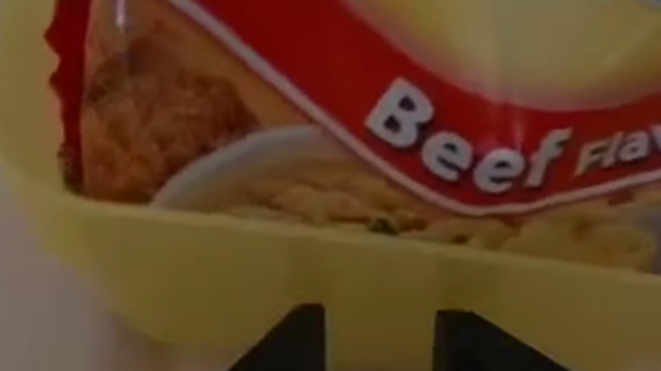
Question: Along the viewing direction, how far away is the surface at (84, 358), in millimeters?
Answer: 147

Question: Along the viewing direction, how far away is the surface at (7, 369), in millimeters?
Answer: 144

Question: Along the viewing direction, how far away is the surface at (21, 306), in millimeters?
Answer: 151

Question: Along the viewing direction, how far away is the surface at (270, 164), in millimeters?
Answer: 99

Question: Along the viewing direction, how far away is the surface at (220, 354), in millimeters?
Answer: 149

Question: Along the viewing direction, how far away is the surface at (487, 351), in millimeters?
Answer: 87

